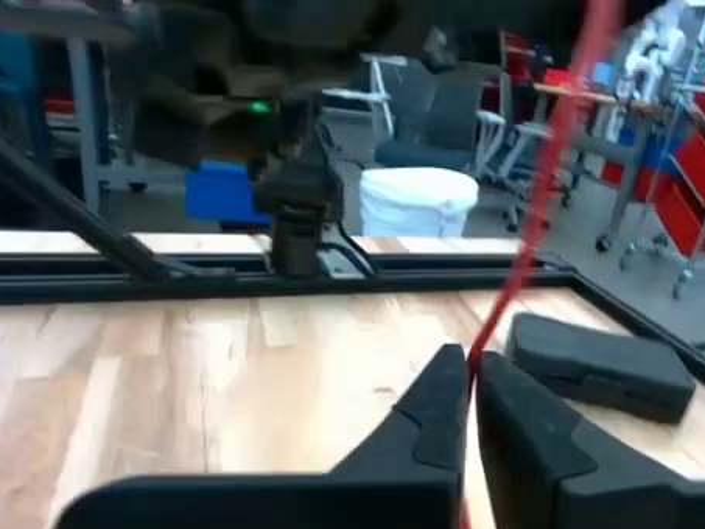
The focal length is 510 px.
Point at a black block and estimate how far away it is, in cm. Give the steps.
Pixel: (610, 371)
Edge pixels: (508, 344), (692, 390)
Span in the image = √((692 − 508)² + (390 − 344)²) = 190 px
Actual span ≈ 15.6 cm
Distance = focal length × actual span / span in the image = 510 × 15.6 / 190 = 41.9 cm
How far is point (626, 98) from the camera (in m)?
3.103
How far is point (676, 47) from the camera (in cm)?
284.0
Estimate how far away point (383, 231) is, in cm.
170.9
